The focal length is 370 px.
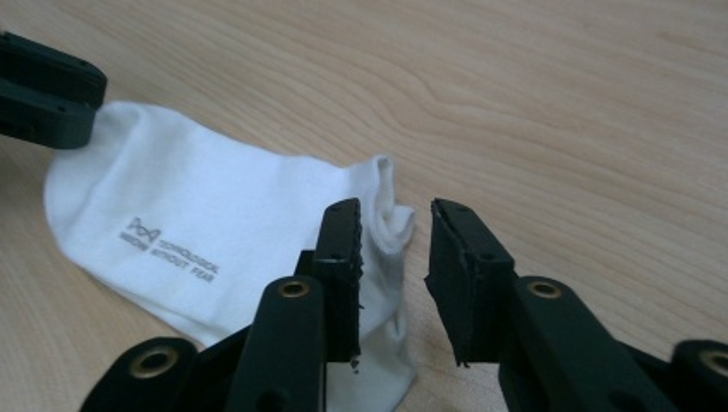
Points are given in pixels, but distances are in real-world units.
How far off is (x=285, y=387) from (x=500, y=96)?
17.8 centimetres

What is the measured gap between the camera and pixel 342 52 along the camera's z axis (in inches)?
8.73

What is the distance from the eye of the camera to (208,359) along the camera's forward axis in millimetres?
61

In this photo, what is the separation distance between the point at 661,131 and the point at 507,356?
0.153 meters

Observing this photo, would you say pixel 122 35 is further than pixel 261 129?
Yes

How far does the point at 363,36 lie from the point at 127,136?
0.142 metres

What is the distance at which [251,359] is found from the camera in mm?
52

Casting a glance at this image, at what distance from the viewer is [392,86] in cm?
20.1

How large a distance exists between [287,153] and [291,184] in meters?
0.025

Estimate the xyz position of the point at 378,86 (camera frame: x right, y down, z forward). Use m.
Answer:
(0.008, -0.064, 0.202)

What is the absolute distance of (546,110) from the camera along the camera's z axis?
7.04 inches

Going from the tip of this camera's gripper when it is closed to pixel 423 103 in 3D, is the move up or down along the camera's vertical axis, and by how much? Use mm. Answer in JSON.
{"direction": "up", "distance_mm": 59}

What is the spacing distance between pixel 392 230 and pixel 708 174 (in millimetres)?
132

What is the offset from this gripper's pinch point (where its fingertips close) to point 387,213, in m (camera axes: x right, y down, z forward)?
(0.001, -0.003, 0.036)

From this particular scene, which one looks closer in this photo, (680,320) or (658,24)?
(680,320)

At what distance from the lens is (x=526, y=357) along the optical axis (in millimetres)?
64

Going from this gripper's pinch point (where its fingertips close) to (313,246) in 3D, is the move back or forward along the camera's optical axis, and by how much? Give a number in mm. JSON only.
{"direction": "forward", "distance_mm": 22}

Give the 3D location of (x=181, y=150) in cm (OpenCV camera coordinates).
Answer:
(-8.8, -2.7, 17.9)

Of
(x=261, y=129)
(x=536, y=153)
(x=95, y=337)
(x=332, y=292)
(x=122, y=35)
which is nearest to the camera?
(x=332, y=292)

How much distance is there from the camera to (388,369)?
0.109 m

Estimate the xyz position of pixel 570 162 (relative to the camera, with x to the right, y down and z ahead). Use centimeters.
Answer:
(9.0, -1.9, 16.1)

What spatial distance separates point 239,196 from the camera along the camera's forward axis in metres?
0.165

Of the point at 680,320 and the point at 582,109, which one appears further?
the point at 582,109

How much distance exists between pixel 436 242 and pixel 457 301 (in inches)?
0.76

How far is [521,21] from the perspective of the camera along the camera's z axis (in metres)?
0.219

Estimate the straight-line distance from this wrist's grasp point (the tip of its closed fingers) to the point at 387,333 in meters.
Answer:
0.032

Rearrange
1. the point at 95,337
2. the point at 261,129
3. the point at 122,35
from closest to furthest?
the point at 95,337, the point at 261,129, the point at 122,35
